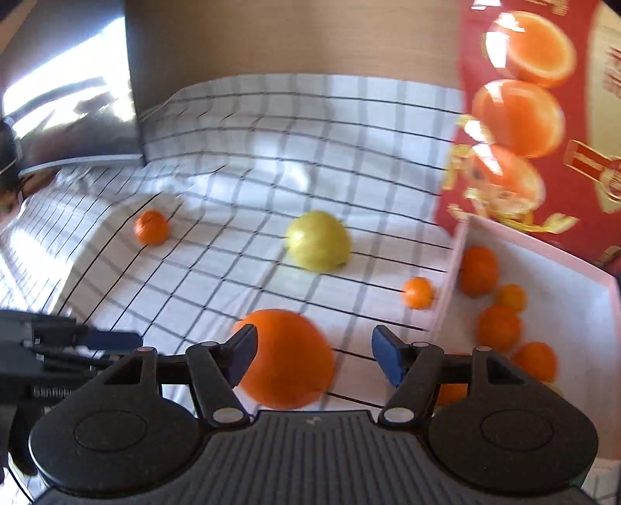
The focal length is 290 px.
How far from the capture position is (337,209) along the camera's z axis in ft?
1.128

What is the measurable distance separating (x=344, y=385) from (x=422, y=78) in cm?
33.0

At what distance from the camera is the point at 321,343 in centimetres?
18.1

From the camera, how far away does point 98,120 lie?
0.307 metres

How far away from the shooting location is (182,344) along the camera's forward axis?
24.4cm

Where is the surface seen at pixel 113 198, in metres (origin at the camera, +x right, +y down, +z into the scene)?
(-0.308, -0.099, 0.361)

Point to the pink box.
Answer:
(582, 307)

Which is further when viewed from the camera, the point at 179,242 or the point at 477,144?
the point at 179,242

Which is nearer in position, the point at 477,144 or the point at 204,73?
the point at 477,144

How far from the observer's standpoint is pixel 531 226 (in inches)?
8.68

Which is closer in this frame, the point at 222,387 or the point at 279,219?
the point at 222,387

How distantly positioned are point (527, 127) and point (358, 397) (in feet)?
0.879

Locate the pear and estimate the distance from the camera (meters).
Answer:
[318,241], 0.254 meters

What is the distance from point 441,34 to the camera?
0.221 m

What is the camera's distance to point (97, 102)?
28.7cm

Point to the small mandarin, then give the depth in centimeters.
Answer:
(417, 292), 24.5 centimeters

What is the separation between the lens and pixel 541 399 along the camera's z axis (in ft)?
0.165

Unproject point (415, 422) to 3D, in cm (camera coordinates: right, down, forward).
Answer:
(2.2, 3.5, 5.4)

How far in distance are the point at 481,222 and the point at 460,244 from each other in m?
0.048

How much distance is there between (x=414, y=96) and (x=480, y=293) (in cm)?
23.1

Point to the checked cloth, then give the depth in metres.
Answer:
[233,272], 0.303 metres
